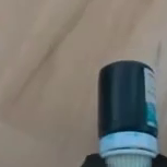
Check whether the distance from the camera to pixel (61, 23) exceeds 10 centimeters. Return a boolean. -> True
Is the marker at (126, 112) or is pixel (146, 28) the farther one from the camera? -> pixel (146, 28)
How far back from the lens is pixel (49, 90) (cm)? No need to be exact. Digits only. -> 14
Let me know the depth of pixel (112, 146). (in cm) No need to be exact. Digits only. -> 10
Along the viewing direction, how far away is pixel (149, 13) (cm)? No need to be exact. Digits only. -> 15
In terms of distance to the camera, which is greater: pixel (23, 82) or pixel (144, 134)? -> pixel (23, 82)
